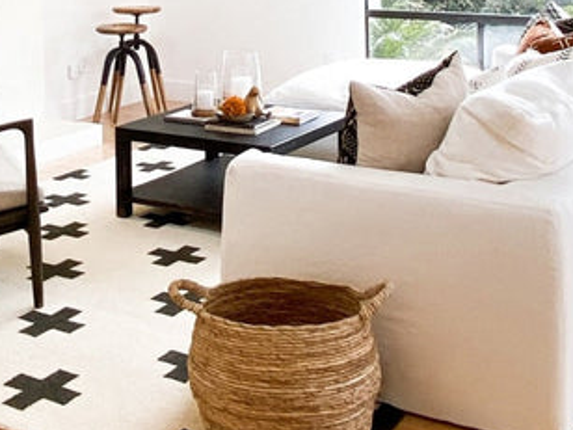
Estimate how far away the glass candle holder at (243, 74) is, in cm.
493.0
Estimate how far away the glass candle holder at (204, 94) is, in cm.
496.5
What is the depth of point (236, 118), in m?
4.746
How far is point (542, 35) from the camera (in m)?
4.805
